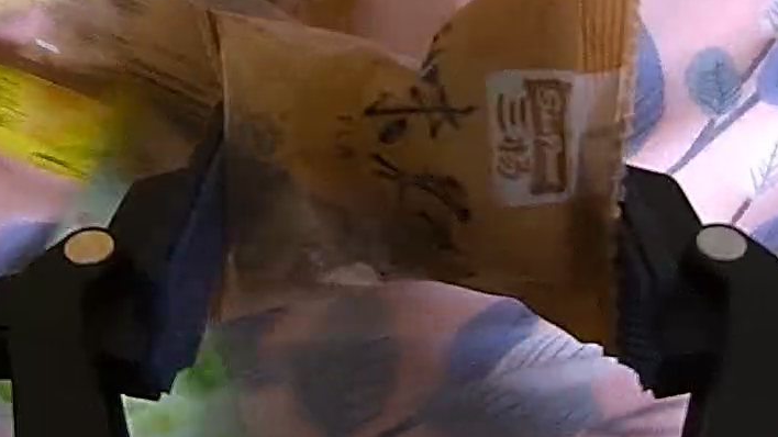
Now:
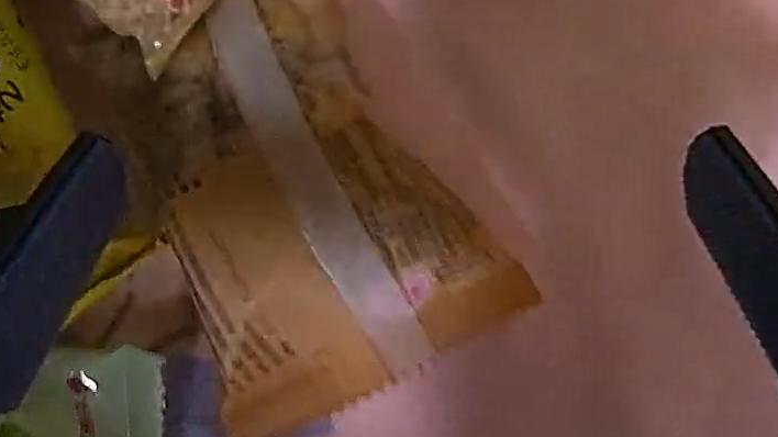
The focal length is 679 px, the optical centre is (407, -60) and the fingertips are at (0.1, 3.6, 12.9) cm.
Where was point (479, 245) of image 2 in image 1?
out of view
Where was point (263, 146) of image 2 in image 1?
out of view
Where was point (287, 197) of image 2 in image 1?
[193, 2]
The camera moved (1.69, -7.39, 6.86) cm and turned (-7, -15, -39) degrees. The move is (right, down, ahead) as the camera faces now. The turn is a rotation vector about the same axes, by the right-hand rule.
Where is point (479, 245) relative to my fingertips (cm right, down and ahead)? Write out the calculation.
Same point in image 1: out of view, so can't triangulate
Estimated depth ≈ 11.9 cm
Right of the camera ≈ 1.4 cm
Down from the camera ≈ 5.8 cm
Offset = (right, down, depth) - fingertips = (1.4, 5.8, 11.9) - (0.1, 3.6, 12.9) = (1.3, 2.2, -1.0) cm
Between the fingers? no
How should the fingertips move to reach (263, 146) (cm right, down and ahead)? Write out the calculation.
Same point in image 1: out of view, so can't triangulate
Estimated depth ≈ 11.7 cm
Right of the camera ≈ -2.6 cm
Down from the camera ≈ 3.7 cm
Offset = (right, down, depth) - fingertips = (-2.6, 3.7, 11.7) - (0.1, 3.6, 12.9) = (-2.7, 0.1, -1.2) cm
Between the fingers? maybe
